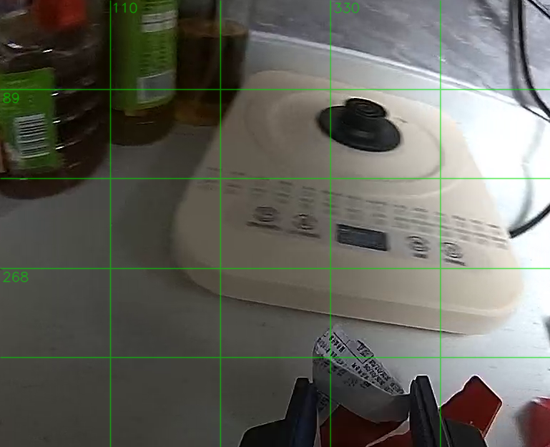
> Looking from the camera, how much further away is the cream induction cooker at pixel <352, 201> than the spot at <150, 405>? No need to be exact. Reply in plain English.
Taking the spot at <150, 405> as the reference, the cream induction cooker at pixel <352, 201> is farther away by 7 centimeters.
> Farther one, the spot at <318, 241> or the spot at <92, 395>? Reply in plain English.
Between the spot at <318, 241> and the spot at <92, 395>, the object deeper in the scene is the spot at <318, 241>.
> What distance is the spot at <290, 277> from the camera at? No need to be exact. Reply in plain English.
The depth at the spot at <290, 277> is 18 centimeters.
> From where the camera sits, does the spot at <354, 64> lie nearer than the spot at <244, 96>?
No.
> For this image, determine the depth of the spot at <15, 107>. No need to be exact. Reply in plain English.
From the lens, the spot at <15, 107> is about 19 centimeters away.
